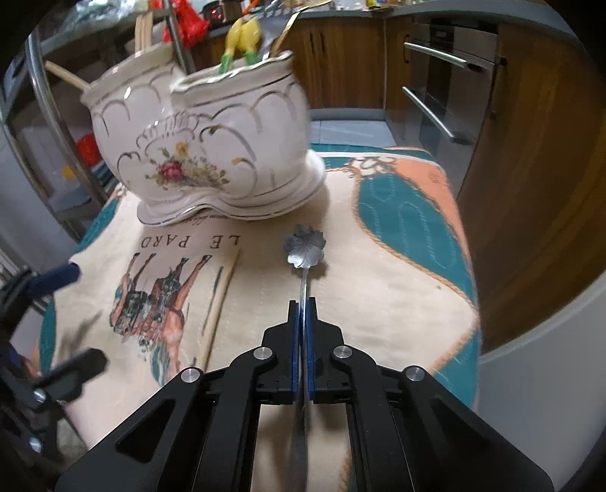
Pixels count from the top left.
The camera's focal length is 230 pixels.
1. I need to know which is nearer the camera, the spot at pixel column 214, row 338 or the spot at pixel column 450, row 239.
The spot at pixel column 214, row 338.
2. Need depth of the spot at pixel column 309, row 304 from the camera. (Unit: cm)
11.6cm.
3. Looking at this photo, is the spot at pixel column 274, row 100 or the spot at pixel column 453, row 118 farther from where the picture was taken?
The spot at pixel column 453, row 118.
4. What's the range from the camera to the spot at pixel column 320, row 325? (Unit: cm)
9.8cm.
